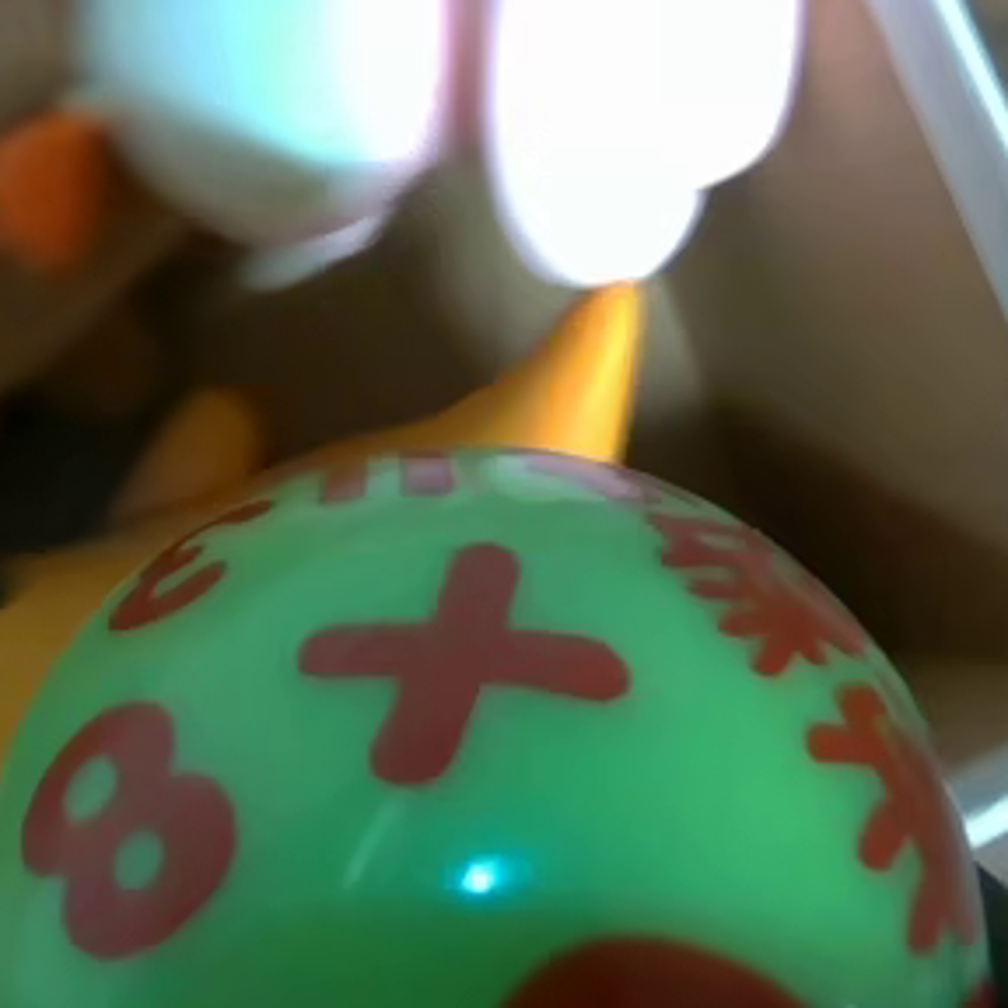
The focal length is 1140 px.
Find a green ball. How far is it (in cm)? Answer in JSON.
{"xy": [474, 764], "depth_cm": 5.7}
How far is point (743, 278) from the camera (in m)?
0.196
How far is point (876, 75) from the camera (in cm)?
14.2
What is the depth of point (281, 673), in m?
0.062
